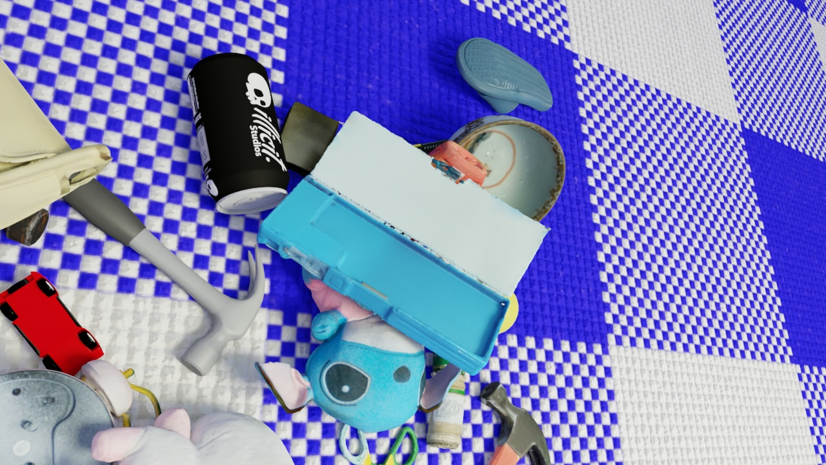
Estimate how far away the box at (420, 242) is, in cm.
59.4
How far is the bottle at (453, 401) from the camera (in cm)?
65.6
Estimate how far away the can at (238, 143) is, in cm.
59.5
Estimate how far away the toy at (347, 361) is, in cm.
59.2
